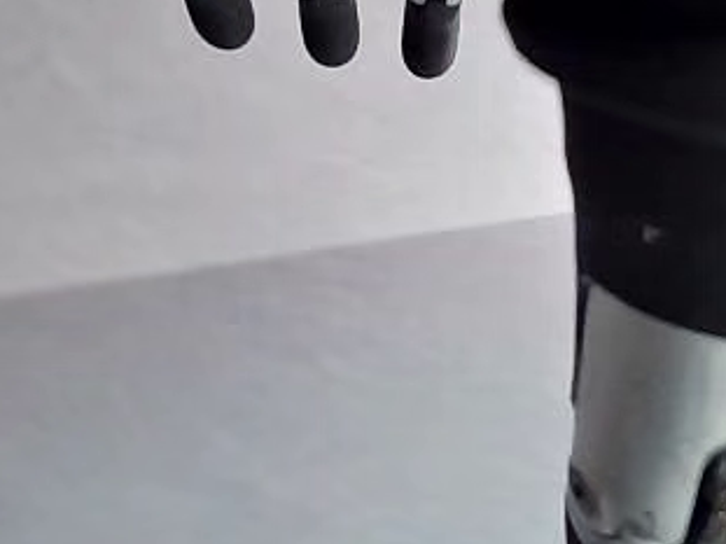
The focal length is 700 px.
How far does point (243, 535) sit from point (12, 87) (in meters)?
0.673

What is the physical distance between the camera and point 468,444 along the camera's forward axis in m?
0.901

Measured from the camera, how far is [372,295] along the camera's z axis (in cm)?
112.0

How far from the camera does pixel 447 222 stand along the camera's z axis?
122.3 cm

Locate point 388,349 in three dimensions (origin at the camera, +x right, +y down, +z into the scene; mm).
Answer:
(39, 112, 1033)

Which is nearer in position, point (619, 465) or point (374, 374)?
point (619, 465)

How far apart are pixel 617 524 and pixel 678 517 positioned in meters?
0.014

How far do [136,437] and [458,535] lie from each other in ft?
1.451

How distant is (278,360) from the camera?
103.6cm

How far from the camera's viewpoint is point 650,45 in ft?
0.210

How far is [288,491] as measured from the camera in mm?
881

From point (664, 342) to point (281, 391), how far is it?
3.051 ft

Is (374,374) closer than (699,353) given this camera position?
No

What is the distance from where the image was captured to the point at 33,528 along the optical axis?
2.892 ft

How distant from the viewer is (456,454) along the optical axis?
2.924ft

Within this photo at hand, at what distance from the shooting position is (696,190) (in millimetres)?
74

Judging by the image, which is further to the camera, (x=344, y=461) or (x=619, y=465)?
(x=344, y=461)

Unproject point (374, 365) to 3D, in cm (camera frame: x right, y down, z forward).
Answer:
(1.8, 13.2, 101.3)

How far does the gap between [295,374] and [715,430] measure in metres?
0.940

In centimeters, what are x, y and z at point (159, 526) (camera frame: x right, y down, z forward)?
(-23.8, 29.9, 86.4)

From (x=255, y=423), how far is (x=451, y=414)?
0.860 feet
